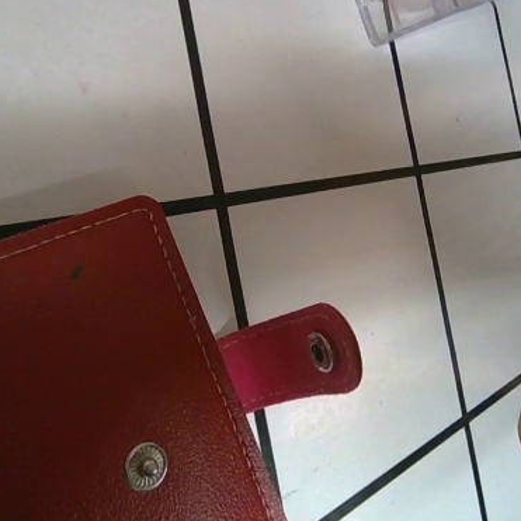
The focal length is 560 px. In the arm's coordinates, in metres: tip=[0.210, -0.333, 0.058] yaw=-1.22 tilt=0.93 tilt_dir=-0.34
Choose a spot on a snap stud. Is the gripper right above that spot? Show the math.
Snap stud: pixel (148, 468)
Going straight down, the gripper lands at: (159, 386)
Offset right in the picture: about -0.002 m
Offset up in the picture: about -0.016 m
Picture right, in the arm's axes = (cos(yaw), sin(yaw)) = (cos(-1.22), sin(-1.22)) = (0.344, -0.939)
Picture up, in the arm's axes = (-sin(yaw), cos(yaw)) = (0.939, 0.344)
Move = offset right * picture right + offset up * picture up = -0.002 * (0.344, -0.939) + (-0.016) * (0.939, 0.344) = (-0.016, -0.004) m
Target = tip + move = (0.210, -0.333) + (-0.016, -0.004) = (0.194, -0.337) m
Length of the move = sqrt((-0.016)^2 + (-0.004)^2) = 0.016 m
Lined up (within 0.02 m)? 0.016 < 0.02, so yes
